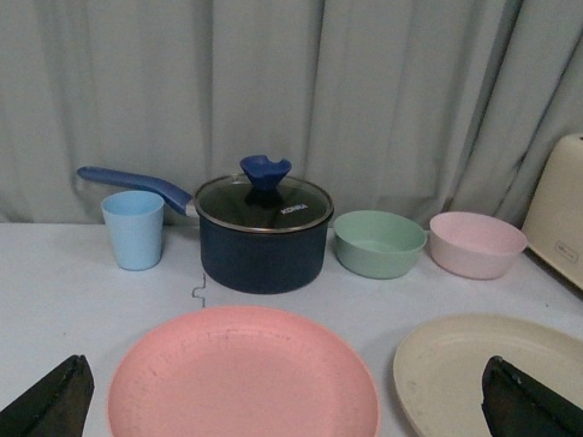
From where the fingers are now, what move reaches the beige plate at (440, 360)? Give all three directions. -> Right by 194 millimetres; down by 249 millimetres; forward by 276 millimetres.
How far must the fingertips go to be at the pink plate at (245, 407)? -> 339 millimetres.
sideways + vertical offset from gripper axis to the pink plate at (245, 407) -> Right by 3 millimetres; down by 255 millimetres.
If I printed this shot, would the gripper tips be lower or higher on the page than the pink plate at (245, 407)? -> Higher.
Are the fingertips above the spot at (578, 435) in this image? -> Yes.
